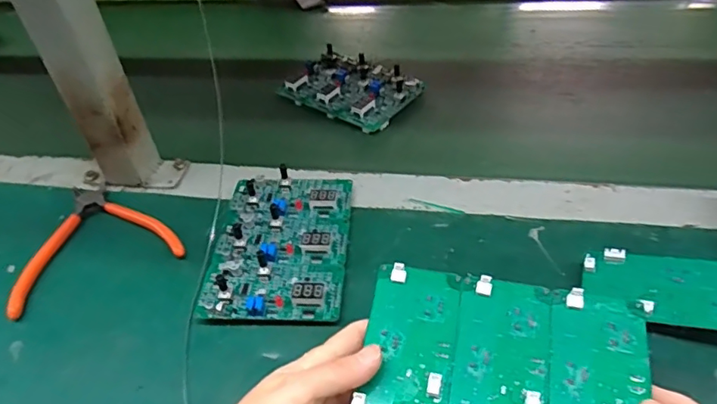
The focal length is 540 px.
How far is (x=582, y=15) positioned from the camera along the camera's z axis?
690 mm

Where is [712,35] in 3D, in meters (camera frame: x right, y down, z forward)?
(0.410, -0.192, 0.619)

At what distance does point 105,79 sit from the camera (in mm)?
448

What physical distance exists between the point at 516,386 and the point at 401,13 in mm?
586

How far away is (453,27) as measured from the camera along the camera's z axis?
2.271 feet

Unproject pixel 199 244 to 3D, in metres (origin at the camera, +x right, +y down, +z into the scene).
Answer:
(-0.130, 0.035, 0.437)

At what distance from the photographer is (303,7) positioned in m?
0.79

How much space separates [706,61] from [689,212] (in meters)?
0.26

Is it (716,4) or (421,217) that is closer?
(421,217)

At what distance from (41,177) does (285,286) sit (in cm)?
30.6

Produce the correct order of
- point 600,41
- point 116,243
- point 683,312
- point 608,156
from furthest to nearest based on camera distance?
1. point 600,41
2. point 608,156
3. point 116,243
4. point 683,312

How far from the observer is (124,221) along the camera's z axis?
47.2 cm

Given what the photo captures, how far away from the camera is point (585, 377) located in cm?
27.7

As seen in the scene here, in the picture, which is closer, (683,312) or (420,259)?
(683,312)

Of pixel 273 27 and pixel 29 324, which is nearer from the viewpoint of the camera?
pixel 29 324

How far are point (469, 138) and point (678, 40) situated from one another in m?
0.30

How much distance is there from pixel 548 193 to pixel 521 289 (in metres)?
0.17

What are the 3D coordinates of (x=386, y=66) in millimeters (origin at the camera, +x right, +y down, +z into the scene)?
(32, -154, 609)

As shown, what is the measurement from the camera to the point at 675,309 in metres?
0.34

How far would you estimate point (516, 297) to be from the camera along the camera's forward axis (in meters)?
0.30

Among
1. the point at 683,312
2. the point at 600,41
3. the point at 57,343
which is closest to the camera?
the point at 683,312

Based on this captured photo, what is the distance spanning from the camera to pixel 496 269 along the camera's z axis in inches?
15.74

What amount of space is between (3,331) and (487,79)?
505 millimetres
